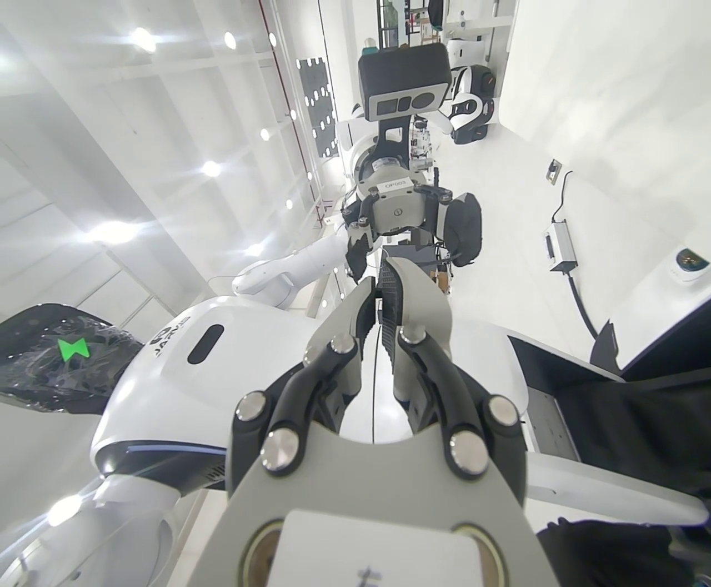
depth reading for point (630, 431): 17.6 inches
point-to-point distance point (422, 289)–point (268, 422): 2.7 inches
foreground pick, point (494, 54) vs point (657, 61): point (657, 61)
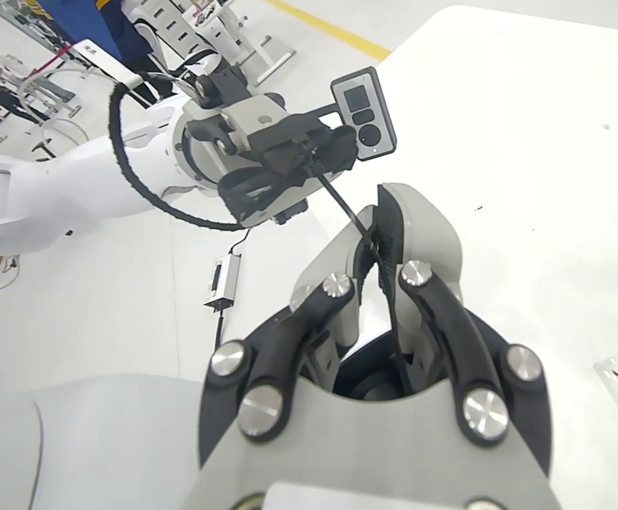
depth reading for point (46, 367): 103.4 inches
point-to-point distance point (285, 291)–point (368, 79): 52.7 inches
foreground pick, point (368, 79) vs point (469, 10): point (368, 79)
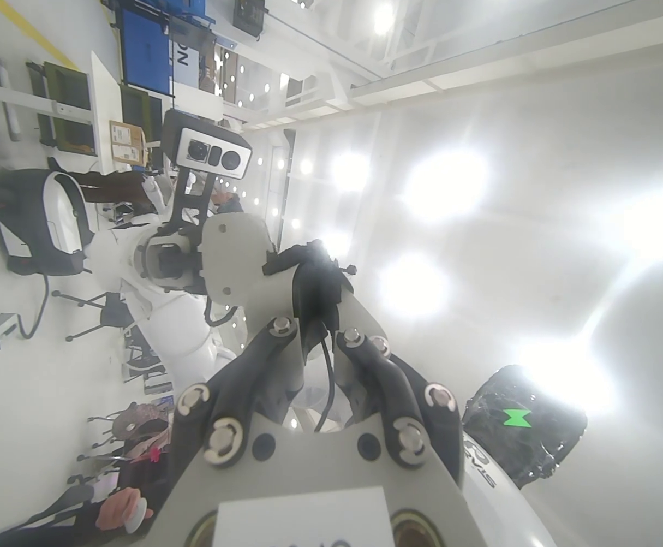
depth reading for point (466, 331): 128.0 inches
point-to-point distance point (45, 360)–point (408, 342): 163.8 inches
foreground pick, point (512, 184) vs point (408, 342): point (512, 184)
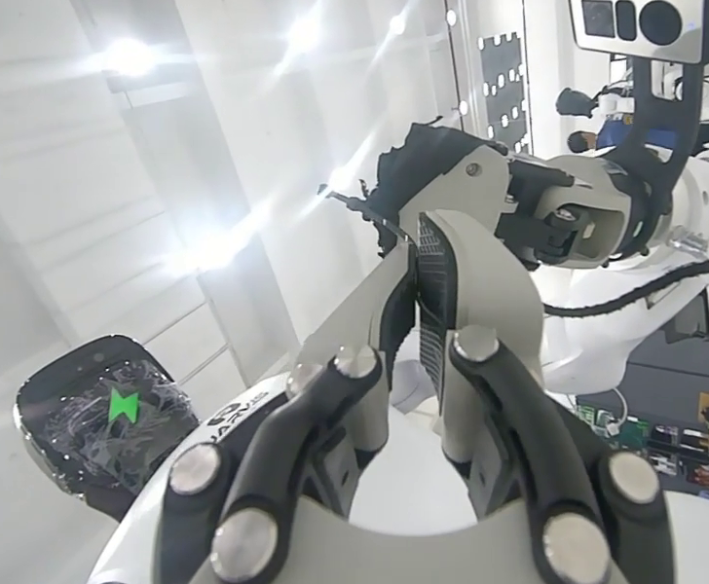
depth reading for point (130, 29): 132.4 inches
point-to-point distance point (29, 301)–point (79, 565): 78.4 inches
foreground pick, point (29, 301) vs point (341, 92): point (29, 301)
